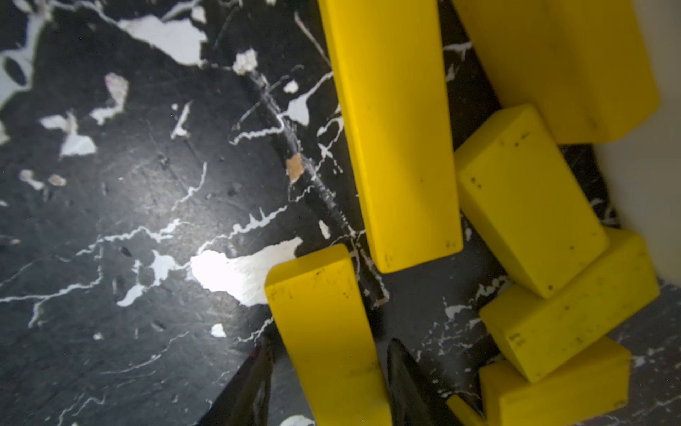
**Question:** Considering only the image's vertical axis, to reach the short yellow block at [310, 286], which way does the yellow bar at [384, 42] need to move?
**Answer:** Down.

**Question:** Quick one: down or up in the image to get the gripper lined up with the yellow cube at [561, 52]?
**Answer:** Up.

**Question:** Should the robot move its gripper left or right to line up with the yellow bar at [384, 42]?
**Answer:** Right.

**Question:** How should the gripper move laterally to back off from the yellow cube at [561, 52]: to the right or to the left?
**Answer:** Left.

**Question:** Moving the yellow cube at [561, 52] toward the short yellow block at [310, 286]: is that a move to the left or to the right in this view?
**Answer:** Left.

